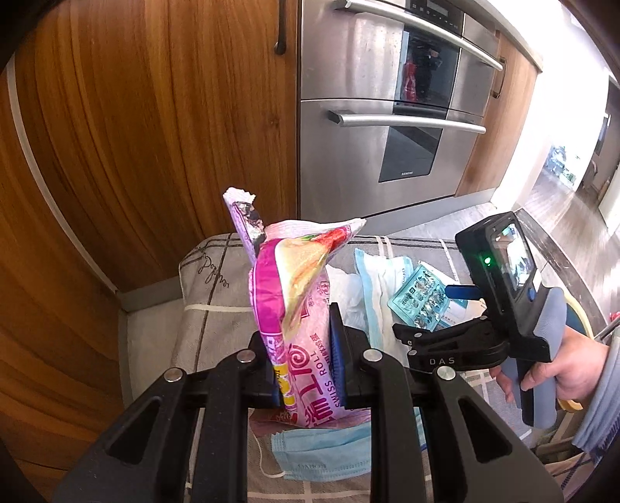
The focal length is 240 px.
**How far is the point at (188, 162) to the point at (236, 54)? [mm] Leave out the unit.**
186

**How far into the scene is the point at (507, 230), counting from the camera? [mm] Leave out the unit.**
131

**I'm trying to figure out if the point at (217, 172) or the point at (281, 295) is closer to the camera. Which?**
point at (281, 295)

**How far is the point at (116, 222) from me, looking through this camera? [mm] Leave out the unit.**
331

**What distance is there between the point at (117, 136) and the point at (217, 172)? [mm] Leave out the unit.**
188

